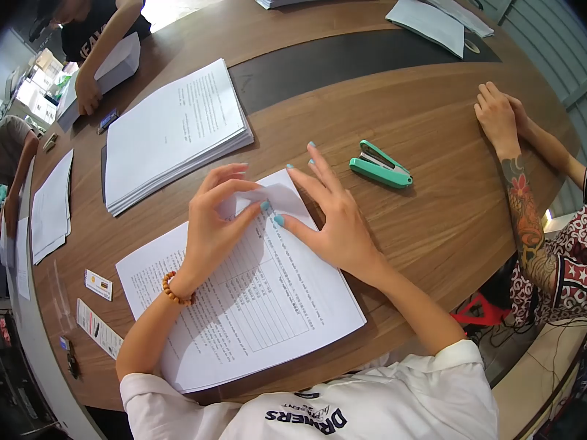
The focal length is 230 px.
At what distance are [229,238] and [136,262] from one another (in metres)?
0.167

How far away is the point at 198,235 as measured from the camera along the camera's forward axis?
0.719ft

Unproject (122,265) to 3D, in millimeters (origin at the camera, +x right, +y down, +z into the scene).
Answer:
(-260, 68, 266)

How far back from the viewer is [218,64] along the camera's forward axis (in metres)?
0.350

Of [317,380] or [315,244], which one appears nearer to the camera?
[315,244]

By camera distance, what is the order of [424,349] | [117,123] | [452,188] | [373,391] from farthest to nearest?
[117,123] → [452,188] → [424,349] → [373,391]

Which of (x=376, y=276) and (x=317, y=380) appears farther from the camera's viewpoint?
(x=317, y=380)

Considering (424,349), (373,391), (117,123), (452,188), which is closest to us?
(373,391)

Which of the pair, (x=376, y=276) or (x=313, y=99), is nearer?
(x=376, y=276)

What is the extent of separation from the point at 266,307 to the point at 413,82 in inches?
17.89

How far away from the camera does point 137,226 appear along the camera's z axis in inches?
12.88

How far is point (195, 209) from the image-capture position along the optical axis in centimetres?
21.9

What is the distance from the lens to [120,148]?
33.9 centimetres

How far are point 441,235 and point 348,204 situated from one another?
0.581 ft

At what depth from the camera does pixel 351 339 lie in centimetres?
27.3

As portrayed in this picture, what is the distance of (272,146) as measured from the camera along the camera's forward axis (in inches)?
13.07

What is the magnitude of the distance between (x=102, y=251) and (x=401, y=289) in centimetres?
49.8

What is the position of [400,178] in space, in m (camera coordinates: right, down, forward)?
(0.150, -0.059, 0.290)

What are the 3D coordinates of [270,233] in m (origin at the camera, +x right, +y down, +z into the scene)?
(-0.027, 0.016, 0.263)

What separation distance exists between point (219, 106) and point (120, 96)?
0.344 meters

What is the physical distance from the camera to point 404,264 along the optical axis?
0.287m

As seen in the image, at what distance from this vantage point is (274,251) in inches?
10.22

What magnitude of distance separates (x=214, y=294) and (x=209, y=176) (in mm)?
142
